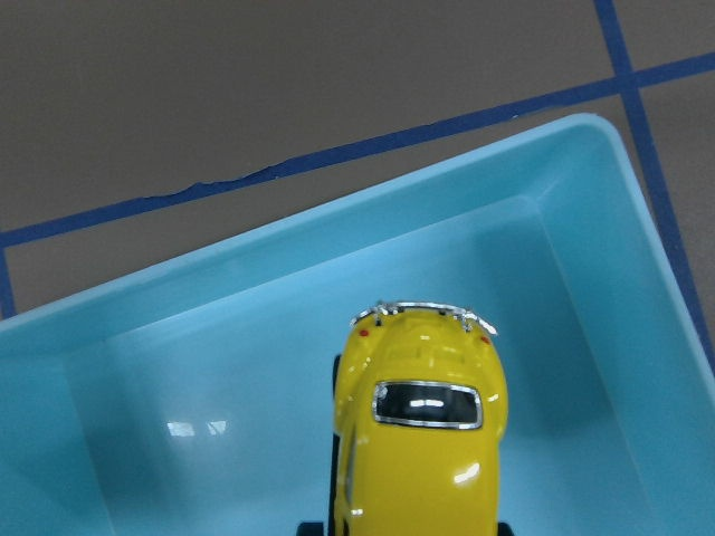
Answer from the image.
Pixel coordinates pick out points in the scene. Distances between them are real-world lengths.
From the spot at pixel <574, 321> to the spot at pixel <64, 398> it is 306mm.
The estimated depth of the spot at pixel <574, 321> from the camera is 289mm.
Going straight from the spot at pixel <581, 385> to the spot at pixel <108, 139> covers 320mm.
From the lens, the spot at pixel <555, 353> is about 290mm away.
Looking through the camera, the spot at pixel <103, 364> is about 316mm away.
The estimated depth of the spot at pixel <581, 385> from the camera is 288mm.
